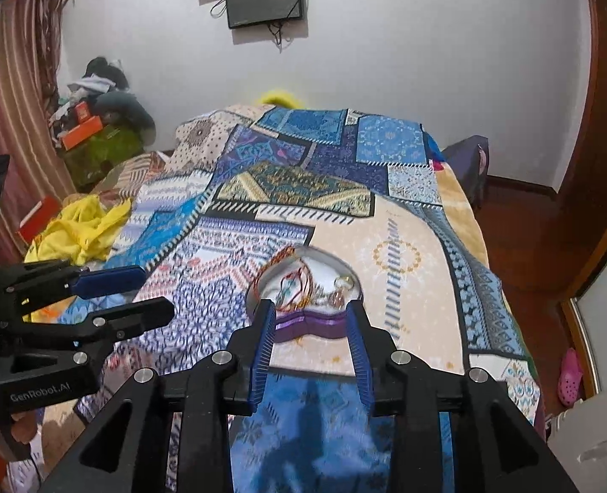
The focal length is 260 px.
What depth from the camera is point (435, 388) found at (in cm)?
6.0

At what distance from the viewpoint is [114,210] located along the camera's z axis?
589 millimetres

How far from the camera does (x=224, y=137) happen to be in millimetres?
609

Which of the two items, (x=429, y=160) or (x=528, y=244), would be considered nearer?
(x=429, y=160)

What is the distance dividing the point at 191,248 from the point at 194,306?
0.10m

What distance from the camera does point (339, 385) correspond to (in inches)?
6.88

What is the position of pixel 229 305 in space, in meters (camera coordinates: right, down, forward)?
(-0.076, 0.060, 0.258)

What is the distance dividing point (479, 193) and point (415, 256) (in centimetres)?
126.7

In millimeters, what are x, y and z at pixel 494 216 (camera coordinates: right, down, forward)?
(1134, -175, 1250)

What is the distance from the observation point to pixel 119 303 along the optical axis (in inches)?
9.36

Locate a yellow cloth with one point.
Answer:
[82,231]

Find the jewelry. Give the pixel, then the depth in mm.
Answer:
(307,288), 238 mm

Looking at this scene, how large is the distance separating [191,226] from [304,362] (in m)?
0.26

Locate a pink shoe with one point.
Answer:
[570,371]

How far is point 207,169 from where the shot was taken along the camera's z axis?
57.5 cm

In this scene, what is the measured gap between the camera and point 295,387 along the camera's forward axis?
0.595 feet

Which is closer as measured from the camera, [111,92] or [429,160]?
[429,160]

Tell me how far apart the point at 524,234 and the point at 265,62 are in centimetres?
177.7

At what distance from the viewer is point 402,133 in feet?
2.15

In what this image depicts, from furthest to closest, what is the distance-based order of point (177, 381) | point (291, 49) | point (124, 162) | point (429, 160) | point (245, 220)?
point (291, 49), point (124, 162), point (429, 160), point (245, 220), point (177, 381)
